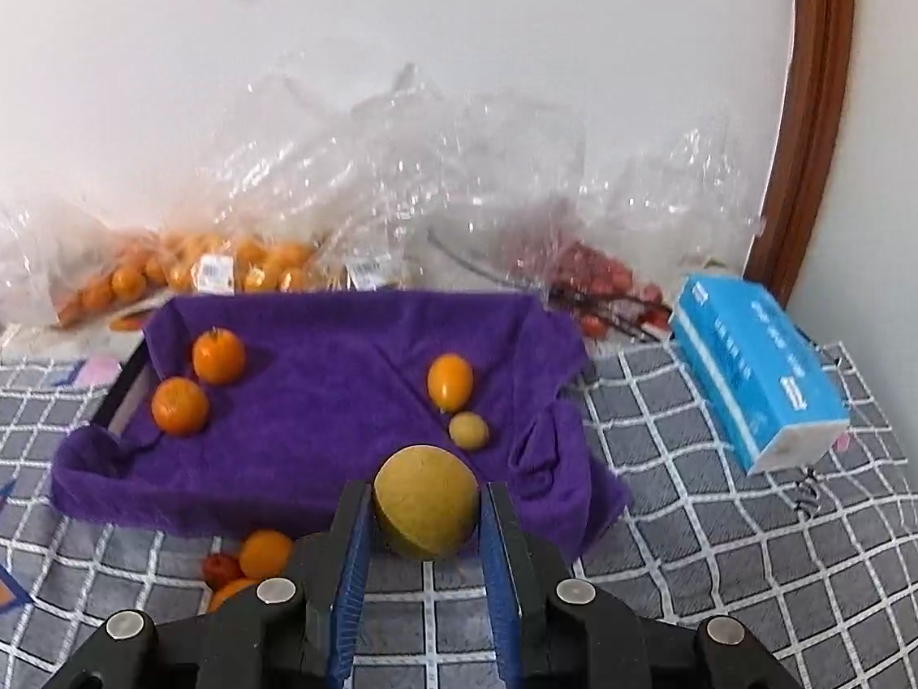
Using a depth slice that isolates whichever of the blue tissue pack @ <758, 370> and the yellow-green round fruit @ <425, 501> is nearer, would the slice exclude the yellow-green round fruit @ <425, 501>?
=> no
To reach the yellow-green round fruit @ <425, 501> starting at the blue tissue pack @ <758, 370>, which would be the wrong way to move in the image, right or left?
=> right
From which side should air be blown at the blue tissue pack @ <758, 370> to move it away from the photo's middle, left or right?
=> left
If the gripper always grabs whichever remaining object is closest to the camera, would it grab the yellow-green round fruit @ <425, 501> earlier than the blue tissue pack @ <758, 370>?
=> yes
